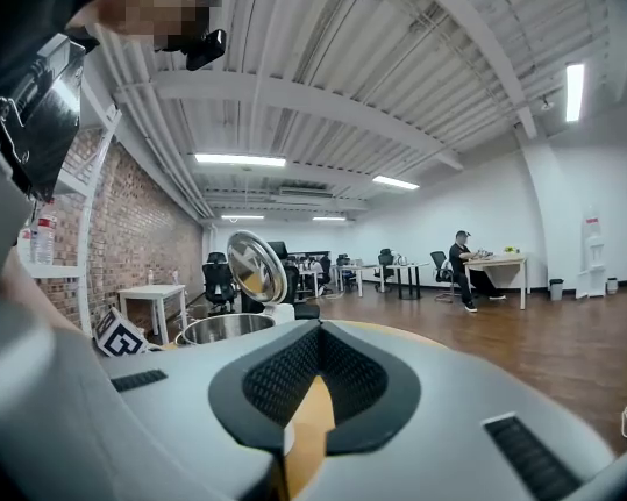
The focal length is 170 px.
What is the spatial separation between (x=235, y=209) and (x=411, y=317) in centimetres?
462.7

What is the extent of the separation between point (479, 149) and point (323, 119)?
3.05 m

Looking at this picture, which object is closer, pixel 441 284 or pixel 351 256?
pixel 441 284

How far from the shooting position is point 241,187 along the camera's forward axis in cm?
380.4

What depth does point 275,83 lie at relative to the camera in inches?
51.81

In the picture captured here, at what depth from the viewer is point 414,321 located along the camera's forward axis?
215.8cm

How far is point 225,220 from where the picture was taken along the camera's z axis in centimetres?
450.5

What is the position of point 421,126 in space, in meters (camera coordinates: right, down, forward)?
(1.619, -1.865, 1.999)

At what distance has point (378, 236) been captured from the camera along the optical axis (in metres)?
4.91

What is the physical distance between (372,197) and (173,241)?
16.803 feet

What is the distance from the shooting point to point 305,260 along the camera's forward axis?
464.8 centimetres

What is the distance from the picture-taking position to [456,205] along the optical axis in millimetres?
2879

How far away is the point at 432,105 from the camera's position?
1576mm

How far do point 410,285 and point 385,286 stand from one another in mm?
976

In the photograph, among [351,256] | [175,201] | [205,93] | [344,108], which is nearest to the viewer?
[205,93]

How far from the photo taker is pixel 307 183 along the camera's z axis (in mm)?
3937

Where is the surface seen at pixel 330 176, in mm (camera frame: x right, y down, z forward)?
(337, -1479, 3295)

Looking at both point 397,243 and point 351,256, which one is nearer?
point 397,243

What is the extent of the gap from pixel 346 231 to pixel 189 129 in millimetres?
4938

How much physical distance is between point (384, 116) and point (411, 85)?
0.54 meters

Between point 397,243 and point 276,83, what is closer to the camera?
point 276,83

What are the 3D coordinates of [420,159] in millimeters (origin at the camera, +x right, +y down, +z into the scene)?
(2136, -1802, 2891)

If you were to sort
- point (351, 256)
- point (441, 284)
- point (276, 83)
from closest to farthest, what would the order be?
point (276, 83) < point (441, 284) < point (351, 256)
